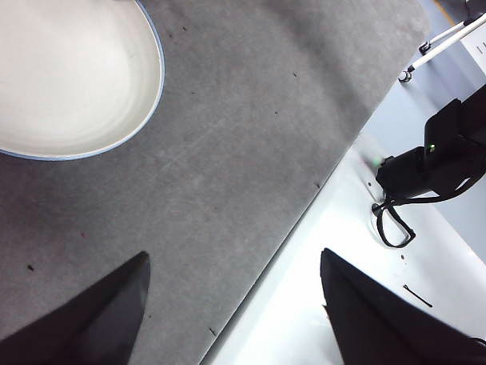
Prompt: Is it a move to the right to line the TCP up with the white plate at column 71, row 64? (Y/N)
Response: N

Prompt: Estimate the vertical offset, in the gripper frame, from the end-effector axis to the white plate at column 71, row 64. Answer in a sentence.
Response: It's 4.9 cm up in the gripper's frame.

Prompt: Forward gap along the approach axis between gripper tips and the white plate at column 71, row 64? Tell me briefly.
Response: 21.8 cm along the approach axis.

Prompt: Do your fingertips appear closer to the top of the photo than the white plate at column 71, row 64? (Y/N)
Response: N.

